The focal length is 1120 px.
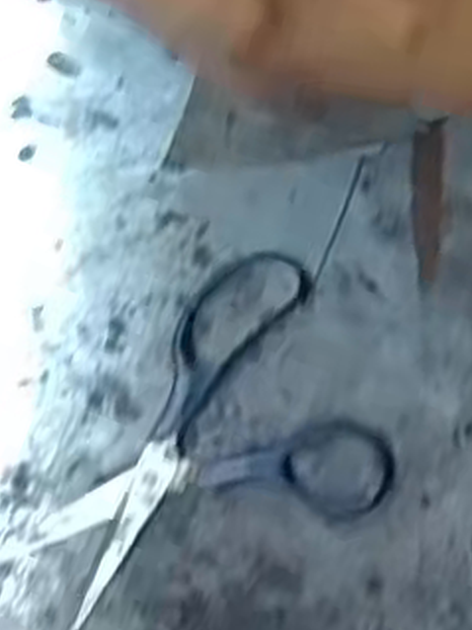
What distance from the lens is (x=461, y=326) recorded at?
49.1cm

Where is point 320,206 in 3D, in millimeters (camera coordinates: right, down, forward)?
(38, -48, 496)

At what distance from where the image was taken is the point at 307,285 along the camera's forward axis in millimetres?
495

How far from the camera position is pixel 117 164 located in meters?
0.504

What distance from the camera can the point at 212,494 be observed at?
491 millimetres

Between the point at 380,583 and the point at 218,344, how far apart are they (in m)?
0.120

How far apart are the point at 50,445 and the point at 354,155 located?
7.25 inches

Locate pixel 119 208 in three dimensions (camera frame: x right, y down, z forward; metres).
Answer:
(-0.052, -0.048, 0.503)

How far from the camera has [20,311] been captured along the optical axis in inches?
19.83

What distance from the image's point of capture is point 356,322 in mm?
493

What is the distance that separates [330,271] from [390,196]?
0.042 metres

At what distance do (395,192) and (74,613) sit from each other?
226 mm

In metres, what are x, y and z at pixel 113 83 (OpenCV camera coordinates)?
(-0.056, -0.105, 0.506)

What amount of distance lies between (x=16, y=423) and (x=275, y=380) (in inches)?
4.51

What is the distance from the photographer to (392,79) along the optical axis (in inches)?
14.62

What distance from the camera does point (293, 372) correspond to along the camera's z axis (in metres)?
0.492

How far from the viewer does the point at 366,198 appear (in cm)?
49.4

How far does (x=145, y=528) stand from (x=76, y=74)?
0.669 feet
